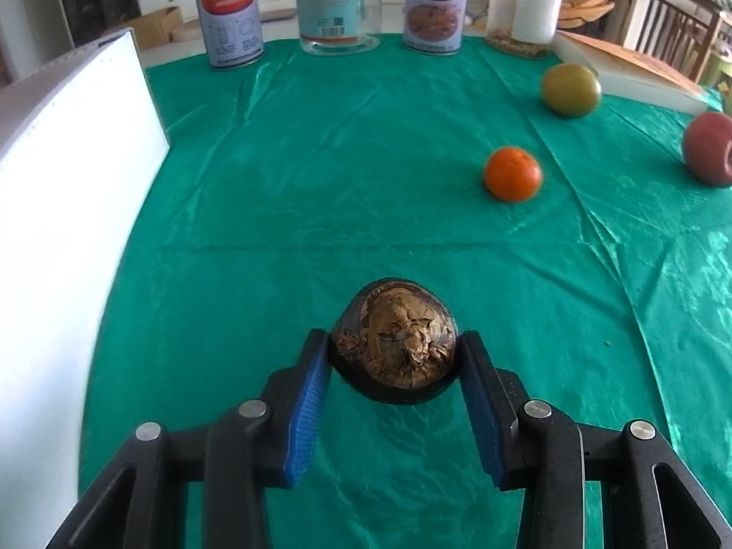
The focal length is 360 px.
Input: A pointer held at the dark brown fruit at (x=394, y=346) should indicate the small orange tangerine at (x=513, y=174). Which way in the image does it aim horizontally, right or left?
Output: right
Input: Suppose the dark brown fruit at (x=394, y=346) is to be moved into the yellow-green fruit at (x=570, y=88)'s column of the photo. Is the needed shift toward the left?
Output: no
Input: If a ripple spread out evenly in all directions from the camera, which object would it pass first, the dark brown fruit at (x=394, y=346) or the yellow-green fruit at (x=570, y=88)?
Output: the dark brown fruit
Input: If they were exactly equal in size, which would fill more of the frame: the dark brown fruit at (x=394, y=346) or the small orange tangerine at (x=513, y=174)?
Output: the dark brown fruit
